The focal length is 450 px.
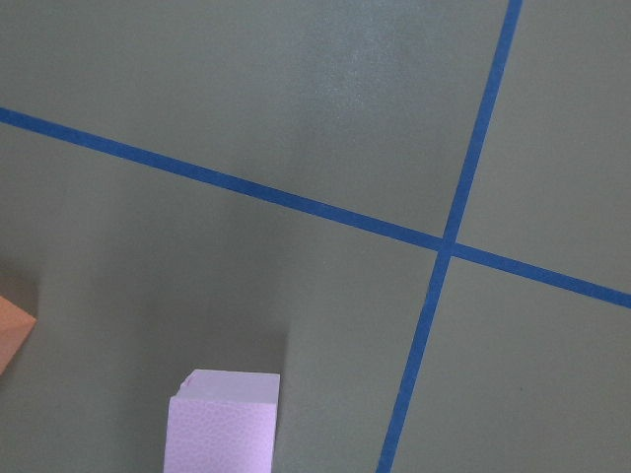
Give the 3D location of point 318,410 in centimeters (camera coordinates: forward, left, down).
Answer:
(32.5, -0.2, 12.6)

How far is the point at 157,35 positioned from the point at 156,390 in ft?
0.828

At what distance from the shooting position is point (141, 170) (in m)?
0.323

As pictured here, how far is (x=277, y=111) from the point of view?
1.079 ft

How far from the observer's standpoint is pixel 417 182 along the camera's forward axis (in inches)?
13.10

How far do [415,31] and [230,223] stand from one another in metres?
0.196

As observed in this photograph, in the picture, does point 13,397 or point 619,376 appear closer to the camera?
point 13,397

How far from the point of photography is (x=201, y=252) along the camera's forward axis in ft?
1.061

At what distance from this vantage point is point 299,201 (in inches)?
12.91

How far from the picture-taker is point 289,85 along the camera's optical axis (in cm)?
33.0

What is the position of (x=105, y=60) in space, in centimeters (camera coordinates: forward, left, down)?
(32.4, 15.0, -12.4)

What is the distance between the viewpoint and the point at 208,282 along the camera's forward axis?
1.060 ft

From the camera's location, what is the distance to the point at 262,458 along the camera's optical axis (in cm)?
26.1

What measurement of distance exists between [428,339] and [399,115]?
0.165m

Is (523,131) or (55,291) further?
(523,131)

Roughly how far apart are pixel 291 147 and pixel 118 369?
19.8 cm

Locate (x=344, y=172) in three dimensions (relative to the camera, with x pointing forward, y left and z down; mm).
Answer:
(330, -21, -45)

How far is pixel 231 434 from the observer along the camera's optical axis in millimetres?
260

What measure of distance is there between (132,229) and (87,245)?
3.3cm
